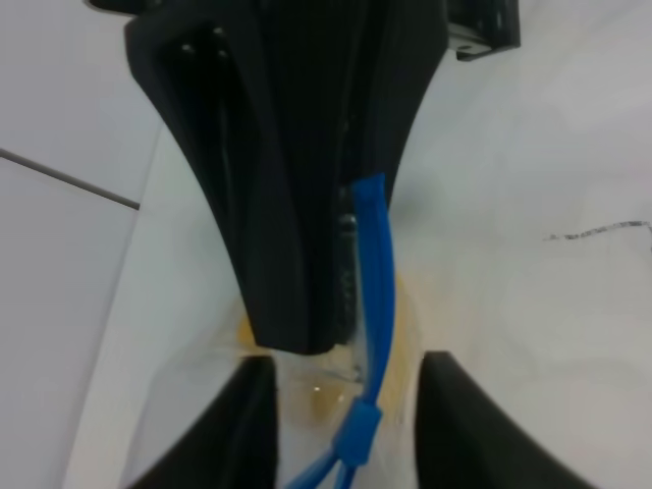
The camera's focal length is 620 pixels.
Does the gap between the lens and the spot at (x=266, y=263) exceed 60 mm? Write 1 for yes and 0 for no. 1
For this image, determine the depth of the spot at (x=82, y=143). Approx. 638 mm
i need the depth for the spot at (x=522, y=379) Approx. 309 mm
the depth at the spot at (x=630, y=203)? Approx. 313 mm
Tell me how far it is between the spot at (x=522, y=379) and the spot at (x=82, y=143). Approx. 511 mm
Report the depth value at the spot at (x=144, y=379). Approx. 512 mm
